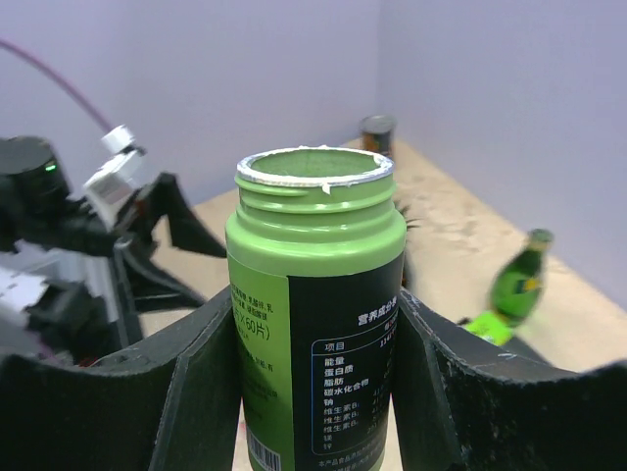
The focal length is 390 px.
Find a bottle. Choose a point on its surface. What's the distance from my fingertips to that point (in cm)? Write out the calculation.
Where the fingertips would meet: at (317, 288), depth ≈ 14.9 cm
Bottle: at (316, 230), depth ≈ 8.4 cm
Forward = object depth - fingertip depth = 8.4 - 14.9 = -6.5 cm
Right of the fingertips ≈ 0.0 cm
Down from the fingertips ≈ -2.0 cm
Straight-line distance = √(forward² + right² + down²) = √((-6.5)² + 0.0² + (-2.0)²) = 6.8 cm
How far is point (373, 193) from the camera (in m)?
0.09
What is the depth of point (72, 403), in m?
0.04
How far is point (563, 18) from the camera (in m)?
0.52
